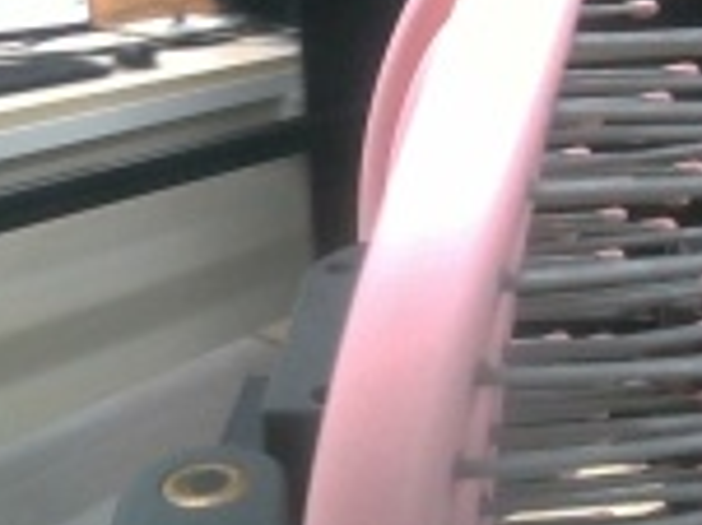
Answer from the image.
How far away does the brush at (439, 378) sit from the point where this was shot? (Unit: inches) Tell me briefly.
Relative to the camera, the brush at (439, 378) sits at a depth of 2.5 inches.
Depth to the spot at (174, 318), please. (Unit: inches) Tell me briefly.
The camera sees the spot at (174, 318) at a depth of 67.4 inches.
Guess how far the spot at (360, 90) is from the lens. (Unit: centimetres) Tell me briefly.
The z-distance from the camera to the spot at (360, 90) is 133.5 centimetres.
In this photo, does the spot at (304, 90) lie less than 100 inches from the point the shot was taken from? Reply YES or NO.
YES
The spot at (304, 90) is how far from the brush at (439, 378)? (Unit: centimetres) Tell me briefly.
Between the brush at (439, 378) and the spot at (304, 90), the distance is 125.8 centimetres.
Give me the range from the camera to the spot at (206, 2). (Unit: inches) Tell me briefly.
The distance from the camera to the spot at (206, 2) is 84.0 inches.
